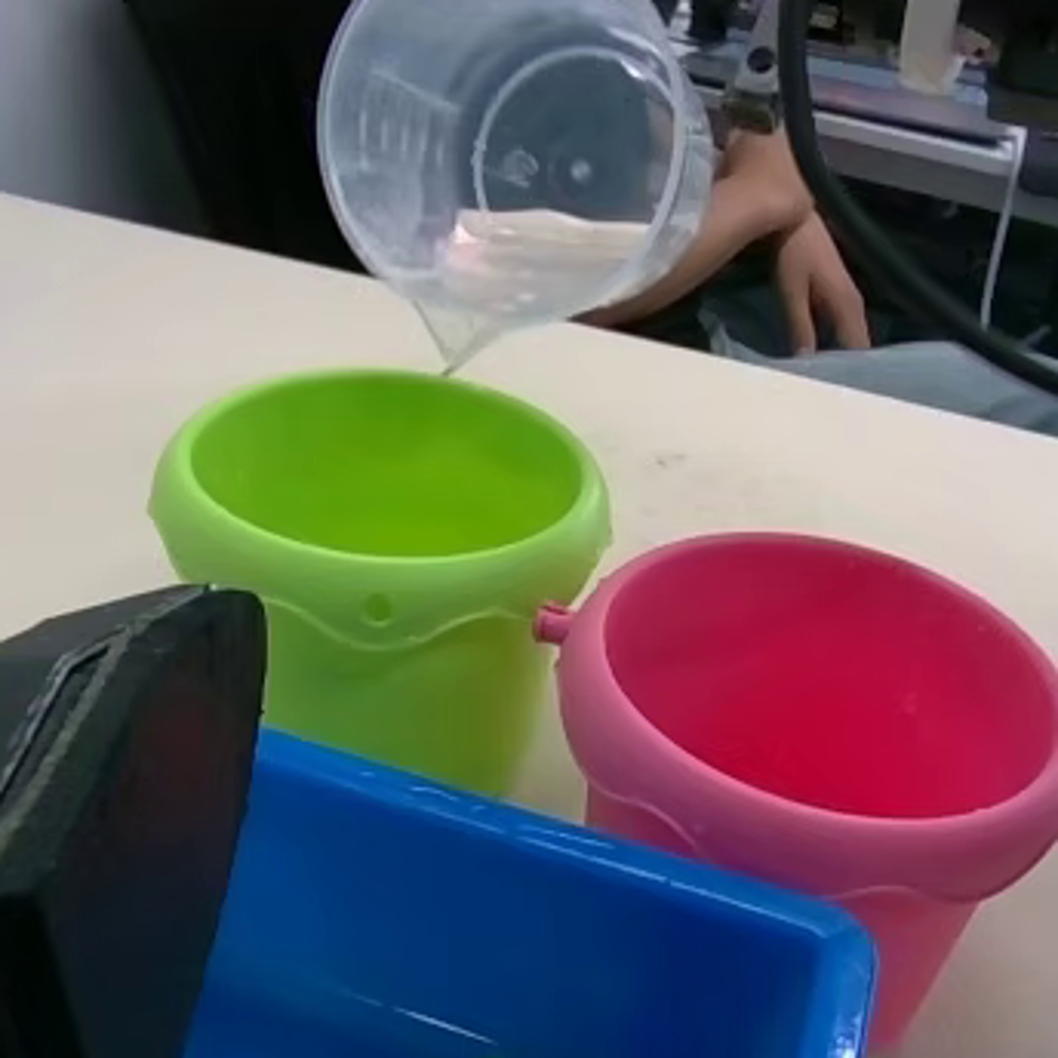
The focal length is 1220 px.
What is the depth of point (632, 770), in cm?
22.5
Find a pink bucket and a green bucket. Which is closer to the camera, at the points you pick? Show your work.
Pink bucket: pixel (804, 715), depth ≈ 29.7 cm
Green bucket: pixel (401, 515), depth ≈ 34.9 cm
Depths: 29.7 < 34.9
Closer to the camera: pink bucket
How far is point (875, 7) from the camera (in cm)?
27.4
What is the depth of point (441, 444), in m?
0.340
